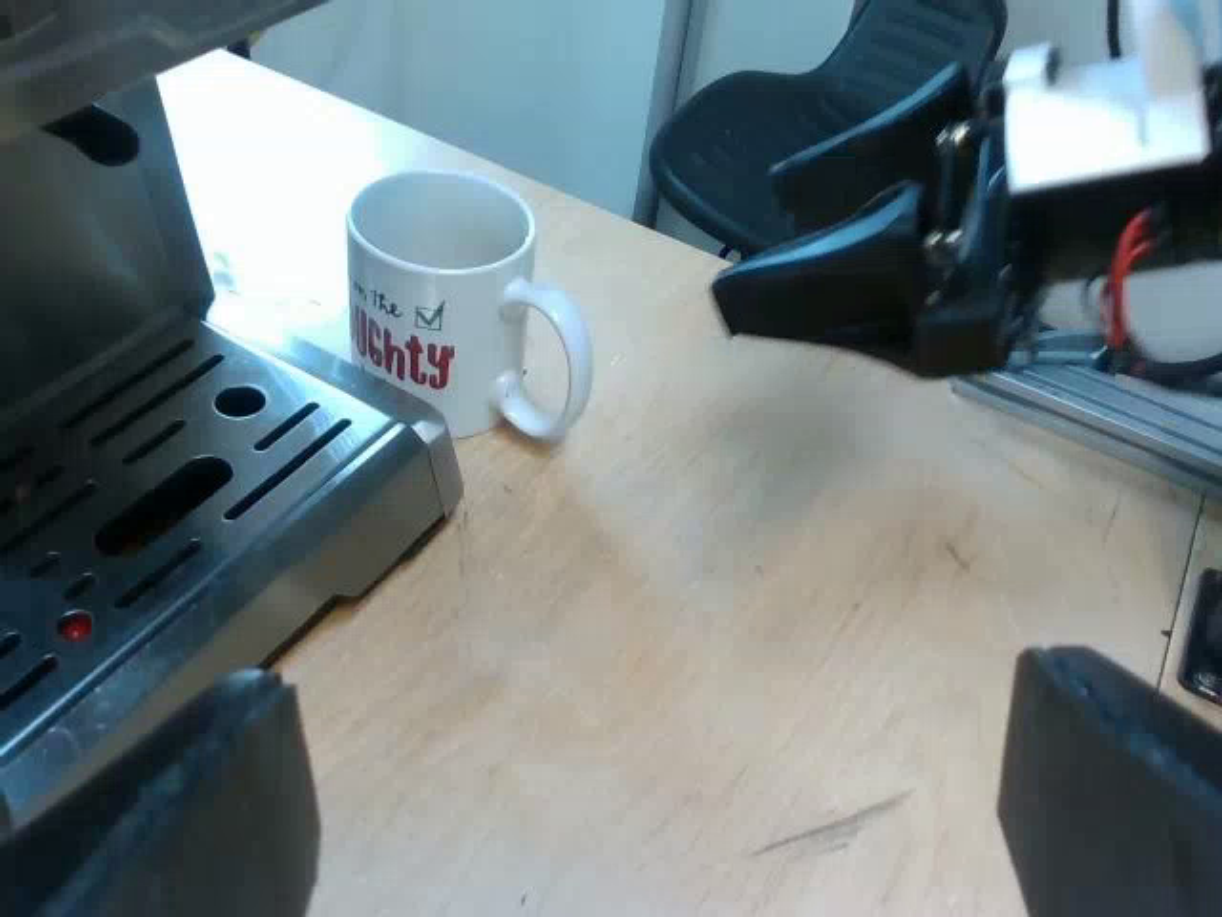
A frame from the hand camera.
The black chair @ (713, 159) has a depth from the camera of 117.0 cm.
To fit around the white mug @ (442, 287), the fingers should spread 9.8 cm.
